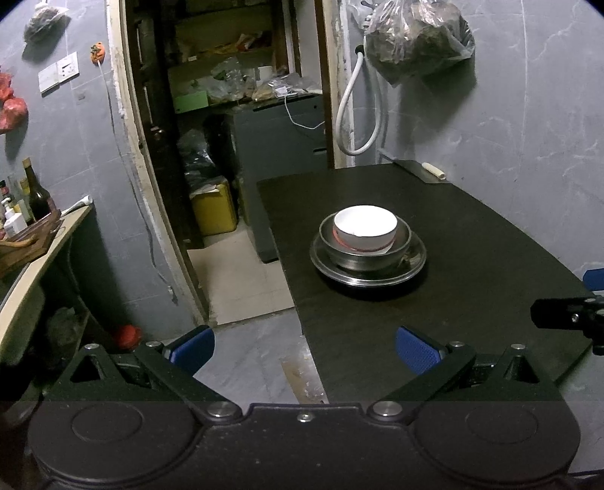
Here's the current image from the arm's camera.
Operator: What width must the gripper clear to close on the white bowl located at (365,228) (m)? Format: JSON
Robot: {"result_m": 0.080}
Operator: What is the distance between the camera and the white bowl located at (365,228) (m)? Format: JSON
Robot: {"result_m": 0.352}
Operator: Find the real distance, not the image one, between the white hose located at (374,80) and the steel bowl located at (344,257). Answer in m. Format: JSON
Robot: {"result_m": 0.792}
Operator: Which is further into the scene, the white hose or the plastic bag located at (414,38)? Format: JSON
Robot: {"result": "white hose"}
